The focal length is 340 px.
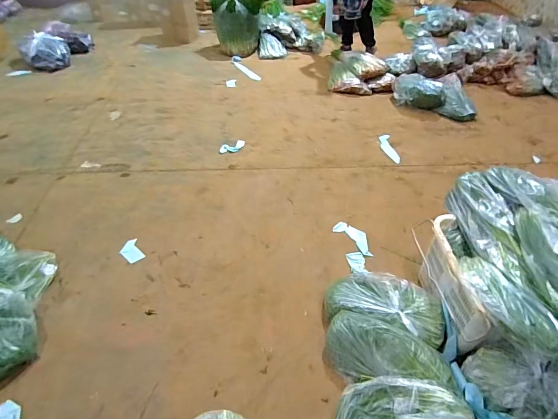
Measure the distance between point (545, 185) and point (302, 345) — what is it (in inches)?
44.85

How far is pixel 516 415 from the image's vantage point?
3.637 ft

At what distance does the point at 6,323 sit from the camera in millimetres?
1497

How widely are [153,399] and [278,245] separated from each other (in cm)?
90.6

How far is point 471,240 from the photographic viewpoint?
1.37 metres

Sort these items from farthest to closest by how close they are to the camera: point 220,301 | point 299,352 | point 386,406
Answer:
point 220,301 > point 299,352 > point 386,406

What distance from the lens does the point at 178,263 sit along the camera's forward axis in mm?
1814

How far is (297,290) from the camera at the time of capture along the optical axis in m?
1.65

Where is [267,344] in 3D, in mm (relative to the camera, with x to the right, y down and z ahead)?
(-51, 578, 1450)

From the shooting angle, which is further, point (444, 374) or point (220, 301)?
point (220, 301)

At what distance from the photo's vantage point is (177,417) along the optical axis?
124.5 cm

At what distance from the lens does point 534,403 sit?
44.62 inches

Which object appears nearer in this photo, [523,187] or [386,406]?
[386,406]

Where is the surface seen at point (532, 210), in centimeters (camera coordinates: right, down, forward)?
(92.8, 0.3, 123.7)

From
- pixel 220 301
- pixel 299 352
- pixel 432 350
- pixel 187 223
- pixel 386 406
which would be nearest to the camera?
pixel 386 406

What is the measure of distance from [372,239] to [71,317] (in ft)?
5.17

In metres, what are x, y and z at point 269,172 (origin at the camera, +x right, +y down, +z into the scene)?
(-0.068, -0.258, 2.351)

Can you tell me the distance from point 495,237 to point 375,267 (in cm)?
64.4

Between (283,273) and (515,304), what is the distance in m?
0.98

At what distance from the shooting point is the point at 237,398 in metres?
1.29

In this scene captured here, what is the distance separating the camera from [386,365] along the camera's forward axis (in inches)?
48.34

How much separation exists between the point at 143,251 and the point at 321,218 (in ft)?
3.38
